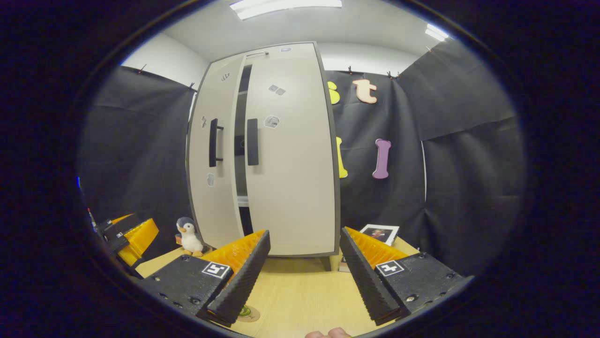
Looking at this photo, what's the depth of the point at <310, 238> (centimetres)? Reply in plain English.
Around 43.0 centimetres.
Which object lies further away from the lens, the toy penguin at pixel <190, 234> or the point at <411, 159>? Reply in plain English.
The more distant is the point at <411, 159>.
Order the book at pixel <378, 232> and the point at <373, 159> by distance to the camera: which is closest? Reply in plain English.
The book at pixel <378, 232> is nearer.
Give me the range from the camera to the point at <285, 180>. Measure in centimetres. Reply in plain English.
It's about 42.2 centimetres away.
